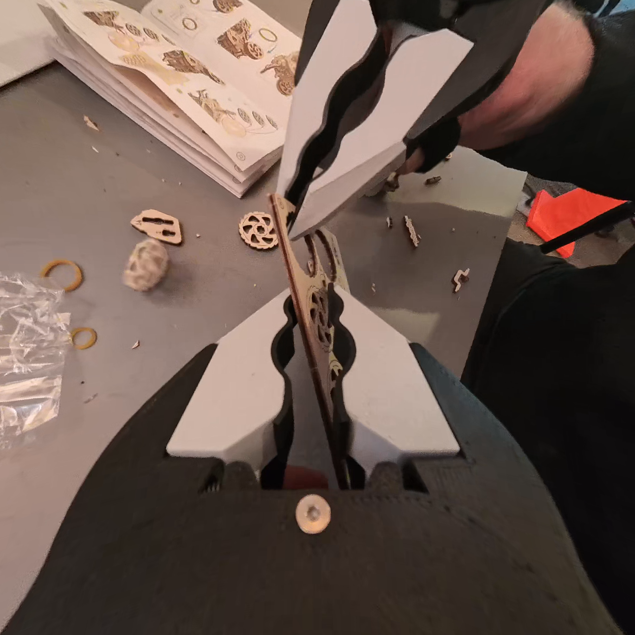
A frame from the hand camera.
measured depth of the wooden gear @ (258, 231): 22 centimeters
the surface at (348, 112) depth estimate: 15 centimeters
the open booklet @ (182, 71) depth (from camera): 21 centimeters
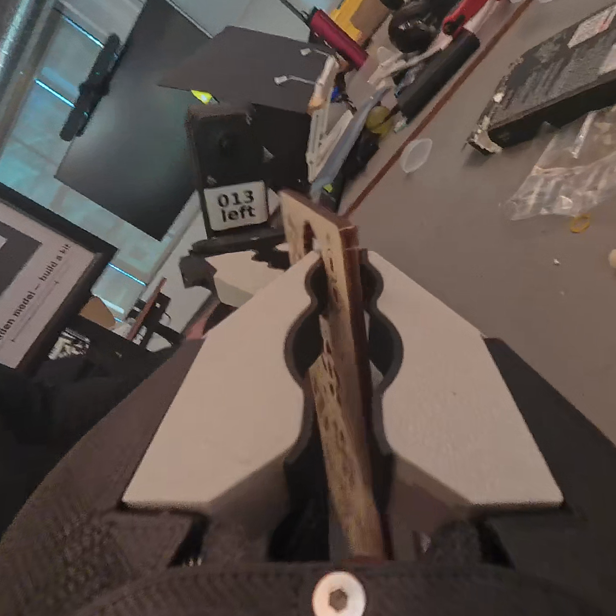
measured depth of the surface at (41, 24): 407 centimeters
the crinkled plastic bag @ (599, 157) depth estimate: 25 centimeters
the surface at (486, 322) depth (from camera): 27 centimeters
